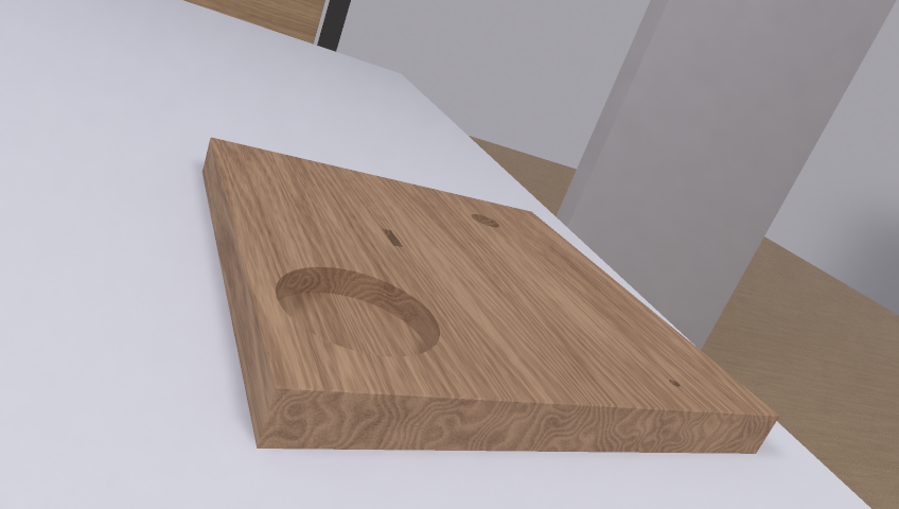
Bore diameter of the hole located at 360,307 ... 5 cm
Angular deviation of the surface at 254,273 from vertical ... 90 deg
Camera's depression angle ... 19 deg
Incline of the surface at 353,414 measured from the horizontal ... 90 deg
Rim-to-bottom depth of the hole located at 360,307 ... 1 cm
